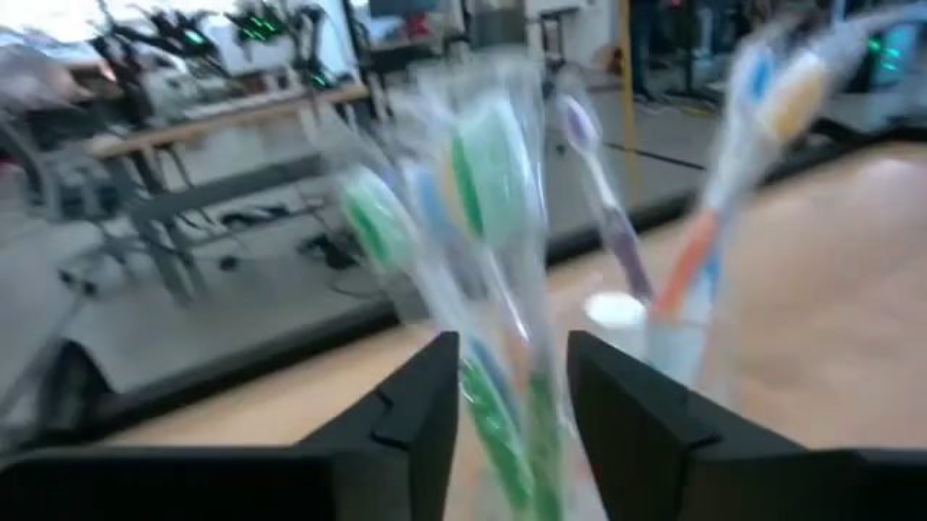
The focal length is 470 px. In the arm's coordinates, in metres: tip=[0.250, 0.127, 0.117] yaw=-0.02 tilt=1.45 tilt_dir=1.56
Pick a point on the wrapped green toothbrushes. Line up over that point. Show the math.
Wrapped green toothbrushes: at (504, 405)
Spot straight below the gripper: (519, 467)
Gap right in the picture ≈ -0.002 m
Gap up in the picture ≈ 0.010 m
Picture right, in the arm's axes = (cos(yaw), sin(yaw)) = (cos(-0.02), sin(-0.02)) = (1.000, -0.020)
Picture up, in the arm's axes = (-sin(yaw), cos(yaw)) = (0.020, 1.000)
Move = gap right × picture right + gap up × picture up = -0.002 × (1.000, -0.020) + 0.010 × (0.020, 1.000) = (-0.002, 0.010) m
Goal = tip + move = (0.250, 0.127) + (-0.002, 0.010) = (0.248, 0.137) m
Length of the move = √((-0.002)² + 0.010²) = 0.010 m
Lined up before the move (within 0.02 m)? 0.010 < 0.02, so yes
